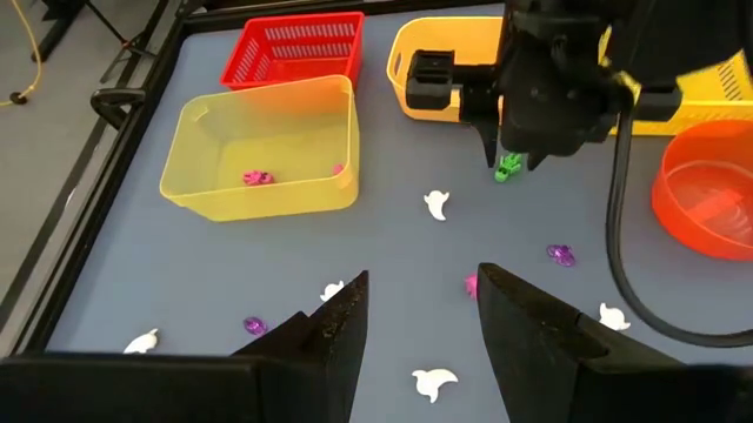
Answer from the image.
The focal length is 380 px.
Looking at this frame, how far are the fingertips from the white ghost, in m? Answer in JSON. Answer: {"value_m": 0.258}
